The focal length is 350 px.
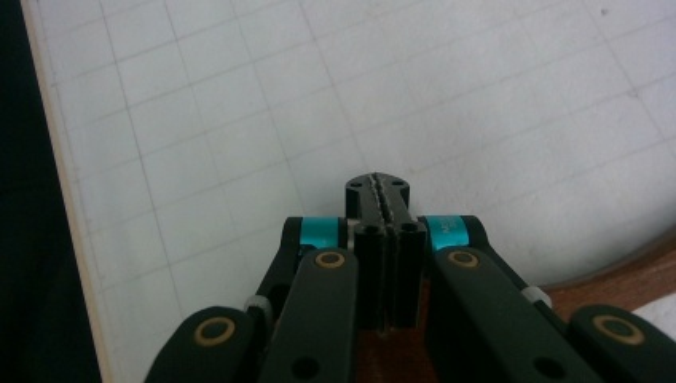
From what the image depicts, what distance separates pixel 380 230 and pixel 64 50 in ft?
0.463

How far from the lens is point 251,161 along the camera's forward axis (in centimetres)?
11.9

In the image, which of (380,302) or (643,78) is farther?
(643,78)

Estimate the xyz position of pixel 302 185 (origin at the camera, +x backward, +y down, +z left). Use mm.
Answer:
(-116, -2, 12)

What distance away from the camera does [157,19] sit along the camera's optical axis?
0.131m

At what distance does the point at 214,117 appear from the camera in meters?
0.123

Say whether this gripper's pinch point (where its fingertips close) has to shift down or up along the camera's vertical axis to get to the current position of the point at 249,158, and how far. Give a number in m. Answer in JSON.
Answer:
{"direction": "up", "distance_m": 0.020}

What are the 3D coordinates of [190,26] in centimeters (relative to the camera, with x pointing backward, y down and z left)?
(-13.0, -6.3, 5.5)

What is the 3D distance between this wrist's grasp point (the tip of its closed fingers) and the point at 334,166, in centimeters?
2.0

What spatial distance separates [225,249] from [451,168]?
0.079 meters

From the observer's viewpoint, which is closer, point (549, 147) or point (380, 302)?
point (380, 302)

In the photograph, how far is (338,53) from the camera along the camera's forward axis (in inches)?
4.91

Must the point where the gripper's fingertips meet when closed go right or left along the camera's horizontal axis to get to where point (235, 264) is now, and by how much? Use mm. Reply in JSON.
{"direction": "left", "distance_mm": 42}

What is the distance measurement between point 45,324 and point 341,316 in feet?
0.392

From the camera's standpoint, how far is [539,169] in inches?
4.44

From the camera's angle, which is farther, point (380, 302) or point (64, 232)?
point (64, 232)

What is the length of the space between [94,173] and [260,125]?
0.061 m

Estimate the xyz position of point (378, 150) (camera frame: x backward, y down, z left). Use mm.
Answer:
(-117, -14, -14)

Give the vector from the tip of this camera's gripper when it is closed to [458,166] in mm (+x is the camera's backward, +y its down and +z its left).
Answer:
(-2, -17, -31)

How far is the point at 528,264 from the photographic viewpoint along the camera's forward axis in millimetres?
107

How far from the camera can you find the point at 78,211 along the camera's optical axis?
0.120 metres

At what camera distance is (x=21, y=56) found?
13.5cm

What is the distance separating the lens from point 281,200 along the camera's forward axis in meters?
0.115

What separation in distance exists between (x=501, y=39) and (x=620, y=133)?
5.1 centimetres
